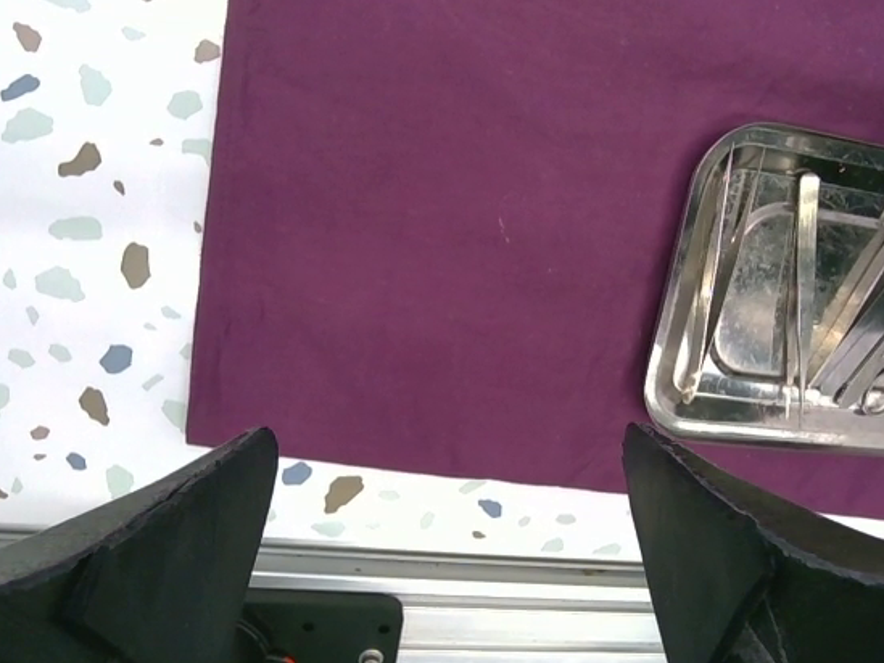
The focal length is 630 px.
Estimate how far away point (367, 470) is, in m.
0.32
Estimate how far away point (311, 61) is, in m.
0.26
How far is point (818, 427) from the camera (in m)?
0.35
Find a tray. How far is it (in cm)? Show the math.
Position in the image: (685, 406)
Endpoints: (814, 446), (840, 138)
Size in pixels = √((840 − 814)² + (446 − 138)²) = 309 px
Real size ≈ 16.8 cm
Depth = focal length × real size / size in pixels = 630 × 16.8 / 309 = 34.3 cm
